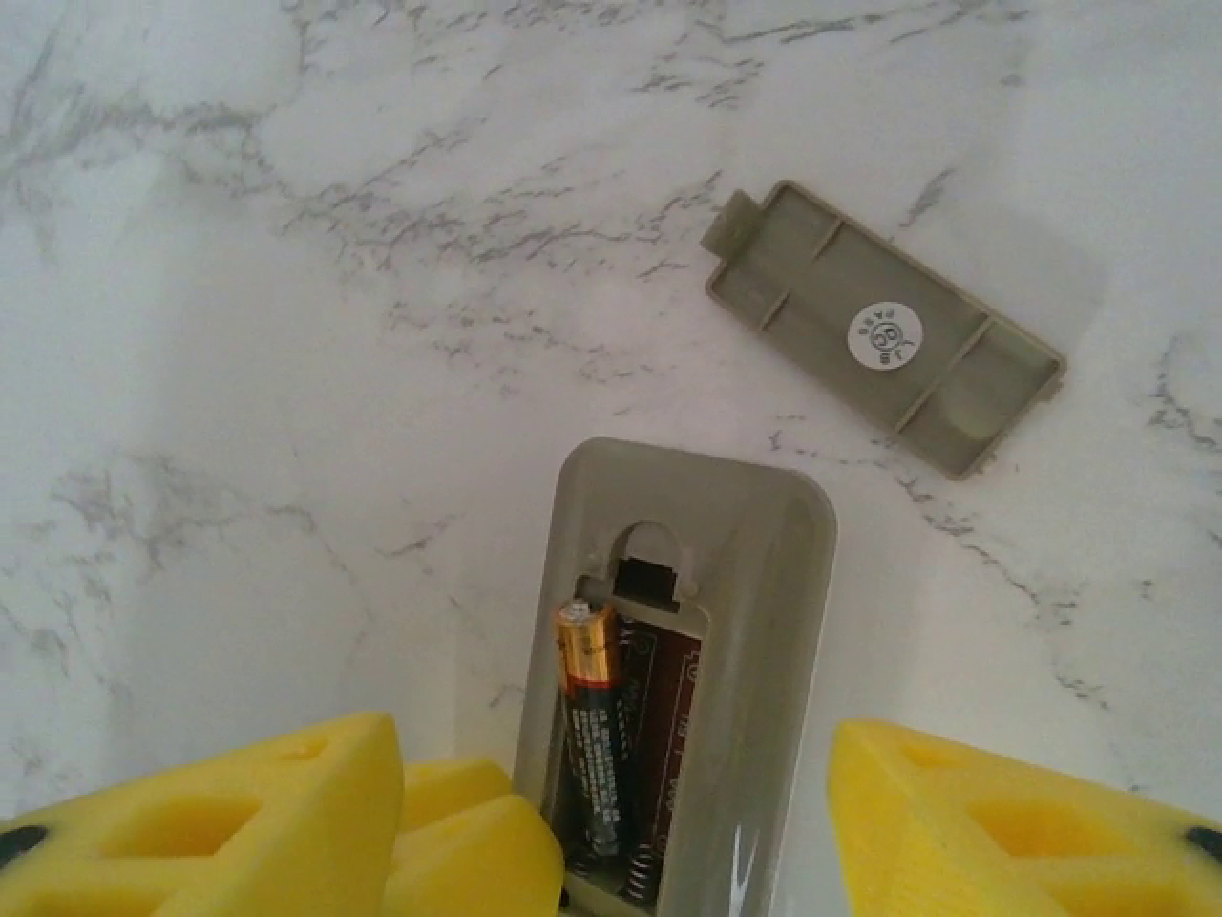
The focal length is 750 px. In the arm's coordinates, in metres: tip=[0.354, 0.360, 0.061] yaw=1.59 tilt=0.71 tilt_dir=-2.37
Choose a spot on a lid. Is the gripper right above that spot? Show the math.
Lid: pixel (919, 354)
Where the gripper would land: (699, 711)
Offset right in the picture ≈ 0.030 m
Offset up in the picture ≈ 0.054 m
Picture right, in the arm's axes = (cos(yaw), sin(yaw)) = (cos(1.59), sin(1.59)) = (-0.019, 1.000)
Picture up, in the arm's axes = (-sin(yaw), cos(yaw)) = (-1.000, -0.019)
Move = offset right × picture right + offset up × picture up = 0.030 × (-0.019, 1.000) + 0.054 × (-1.000, -0.019) = (-0.055, 0.029) m
New position = tip + move = (0.354, 0.360) + (-0.055, 0.029) = (0.299, 0.389) m
Length of the move = √((-0.055)² + 0.029²) = 0.062 m
Lined up (within 0.02 m)? 0.062 ≥ 0.02, so no
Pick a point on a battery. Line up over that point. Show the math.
Battery: pixel (587, 639)
Where the gripper would land: (699, 711)
Offset right in the picture ≈ -0.016 m
Offset up in the picture ≈ 0.010 m
Picture right, in the arm's axes = (cos(yaw), sin(yaw)) = (cos(1.59), sin(1.59)) = (-0.019, 1.000)
Picture up, in the arm's axes = (-sin(yaw), cos(yaw)) = (-1.000, -0.019)
Move = offset right × picture right + offset up × picture up = -0.016 × (-0.019, 1.000) + 0.010 × (-1.000, -0.019) = (-0.010, -0.016) m
New position = tip + move = (0.354, 0.360) + (-0.010, -0.016) = (0.344, 0.344) m
Length of the move = √((-0.010)² + (-0.016)²) = 0.019 m
Lined up before the move (within 0.02 m)? 0.019 < 0.02, so yes
